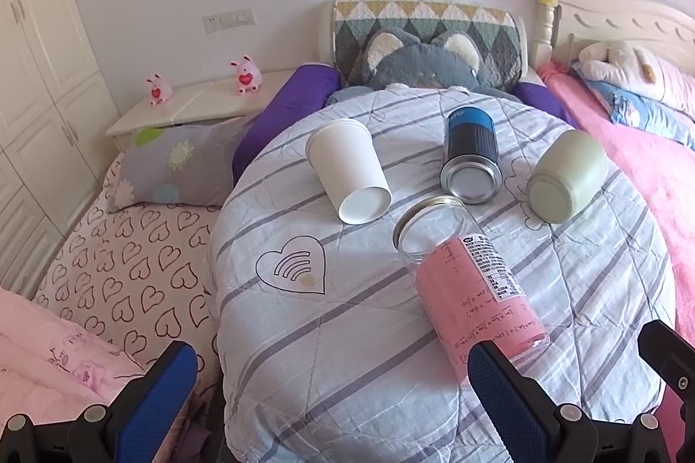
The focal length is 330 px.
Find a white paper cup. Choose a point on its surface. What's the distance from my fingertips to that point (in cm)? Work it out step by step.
Where the fingertips would meet: pixel (329, 334), depth ≈ 13.1 cm
White paper cup: pixel (349, 171), depth ≈ 29.1 cm
Ahead = object depth - fingertip depth = 29.1 - 13.1 = 16.0 cm
Right of the fingertips ≈ 1.8 cm
Down from the fingertips ≈ -10.5 cm
Total distance = √(ahead² + right² + down²) = √(16.0² + 1.8² + (-10.5)²) = 19.2 cm
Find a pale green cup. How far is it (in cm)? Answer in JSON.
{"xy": [568, 177], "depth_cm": 25.1}
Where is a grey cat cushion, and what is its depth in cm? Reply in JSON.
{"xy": [422, 65], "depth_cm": 85.4}
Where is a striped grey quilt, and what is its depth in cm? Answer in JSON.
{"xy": [338, 325], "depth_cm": 24.9}
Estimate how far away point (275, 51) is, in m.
1.242
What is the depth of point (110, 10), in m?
1.081
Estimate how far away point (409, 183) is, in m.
0.348
